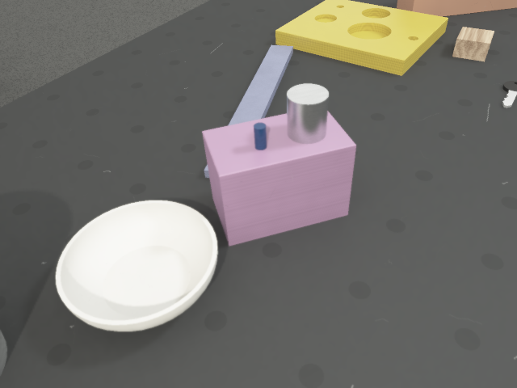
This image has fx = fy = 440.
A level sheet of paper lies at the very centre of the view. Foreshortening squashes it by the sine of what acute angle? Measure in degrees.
approximately 42°
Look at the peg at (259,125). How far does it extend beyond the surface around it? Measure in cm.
approximately 1.4 centimeters
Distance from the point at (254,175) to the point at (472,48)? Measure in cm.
approximately 30.8 centimeters
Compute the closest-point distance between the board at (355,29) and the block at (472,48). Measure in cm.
approximately 2.2 centimeters
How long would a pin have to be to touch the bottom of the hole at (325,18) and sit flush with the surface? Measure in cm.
approximately 0.5 centimeters
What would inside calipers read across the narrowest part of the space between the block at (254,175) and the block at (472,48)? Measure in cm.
approximately 22.8 centimeters
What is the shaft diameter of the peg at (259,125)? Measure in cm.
approximately 0.7 centimeters
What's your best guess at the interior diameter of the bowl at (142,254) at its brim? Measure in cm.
approximately 7.8 centimeters
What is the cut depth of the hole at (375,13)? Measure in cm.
approximately 0.9 centimeters
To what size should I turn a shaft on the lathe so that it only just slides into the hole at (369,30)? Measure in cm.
approximately 4.4 centimeters
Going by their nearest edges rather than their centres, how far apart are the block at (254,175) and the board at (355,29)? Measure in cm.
approximately 16.5 centimeters
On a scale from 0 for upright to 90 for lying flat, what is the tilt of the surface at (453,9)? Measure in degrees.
approximately 0°
